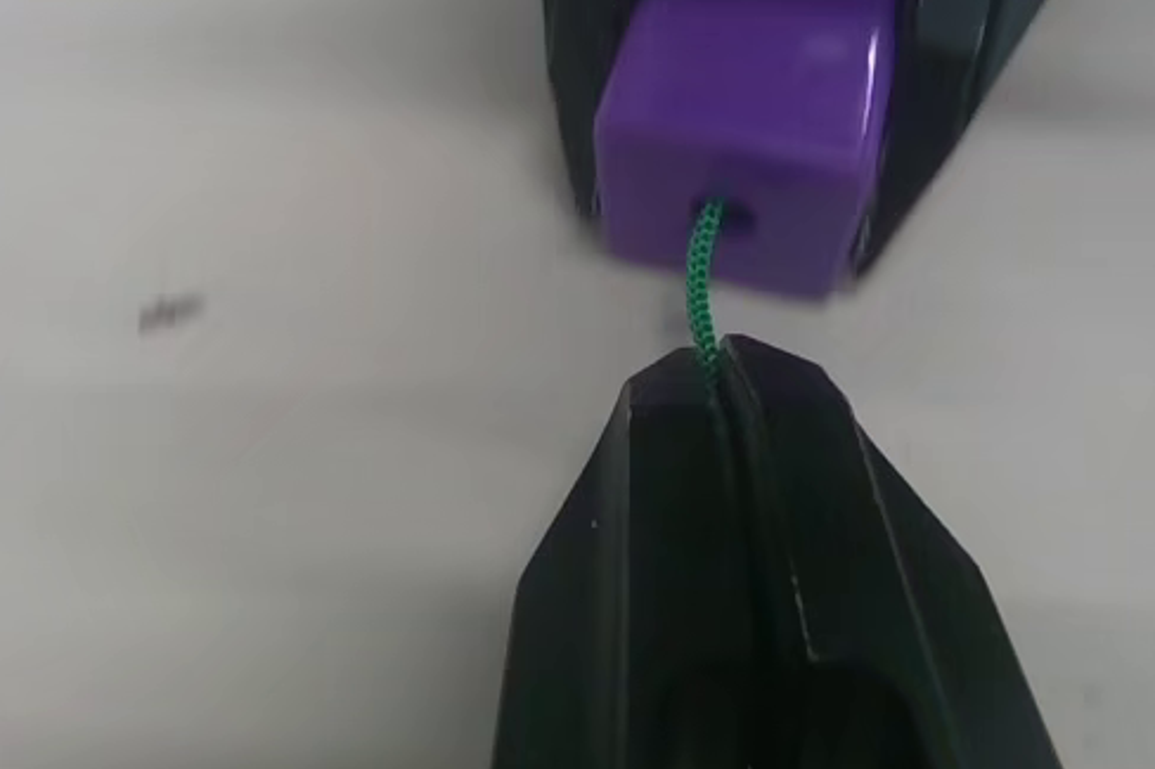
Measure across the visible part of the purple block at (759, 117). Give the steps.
True span ~ 3.0 cm
Opposite edges: (602, 95), (883, 136)
Apparent span = sqrt((883 - 602)**2 + (136 - 95)**2) = 284 px
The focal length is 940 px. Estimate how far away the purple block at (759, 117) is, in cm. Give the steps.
Depth = focal length * true span / apparent span = 940 * 3.0 / 284 = 9.9 cm
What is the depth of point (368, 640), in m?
0.095
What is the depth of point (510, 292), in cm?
11.8
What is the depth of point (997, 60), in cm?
9.9
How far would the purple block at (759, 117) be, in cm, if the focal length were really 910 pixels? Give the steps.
Depth = focal length * true span / apparent span = 910 * 3.0 / 284 = 9.6 cm
